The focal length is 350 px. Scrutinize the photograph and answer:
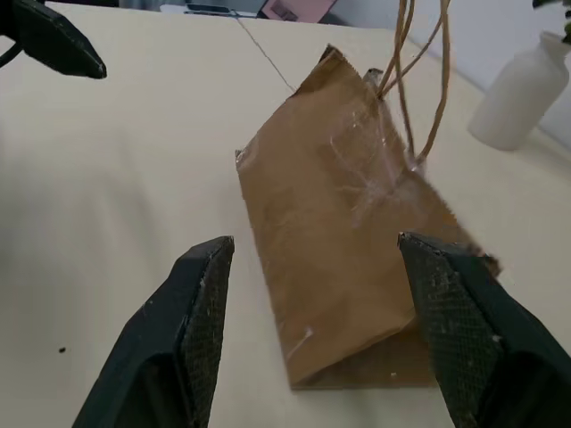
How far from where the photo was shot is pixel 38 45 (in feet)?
0.583

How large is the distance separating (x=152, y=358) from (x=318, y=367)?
0.151 metres

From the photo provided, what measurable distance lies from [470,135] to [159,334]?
0.535 meters

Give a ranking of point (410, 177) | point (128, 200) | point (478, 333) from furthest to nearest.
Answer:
point (128, 200) > point (410, 177) > point (478, 333)

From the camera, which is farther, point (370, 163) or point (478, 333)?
point (370, 163)

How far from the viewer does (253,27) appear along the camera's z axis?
61.7 centimetres

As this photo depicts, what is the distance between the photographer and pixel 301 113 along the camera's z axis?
26.9 cm

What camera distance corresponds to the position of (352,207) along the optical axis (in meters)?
0.207

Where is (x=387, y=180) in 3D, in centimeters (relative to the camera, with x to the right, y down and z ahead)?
(5.9, -1.8, 19.2)

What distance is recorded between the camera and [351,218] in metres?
0.206

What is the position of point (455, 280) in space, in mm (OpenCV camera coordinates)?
(36, 14, 73)

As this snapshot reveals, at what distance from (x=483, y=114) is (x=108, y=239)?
497 mm

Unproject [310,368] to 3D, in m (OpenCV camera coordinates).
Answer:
(0.017, 0.085, 0.193)

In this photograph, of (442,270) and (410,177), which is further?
(410,177)

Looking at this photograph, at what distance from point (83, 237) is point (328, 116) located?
0.625 feet

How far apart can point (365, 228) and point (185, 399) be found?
5.86 inches

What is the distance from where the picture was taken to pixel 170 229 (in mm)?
264

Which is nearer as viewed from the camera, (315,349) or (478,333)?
(478,333)

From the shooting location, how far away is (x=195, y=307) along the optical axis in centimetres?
6.7

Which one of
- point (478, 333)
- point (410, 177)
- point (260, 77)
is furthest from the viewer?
point (260, 77)

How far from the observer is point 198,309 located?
68mm

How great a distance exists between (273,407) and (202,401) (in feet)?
0.450

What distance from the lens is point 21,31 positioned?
6.98 inches
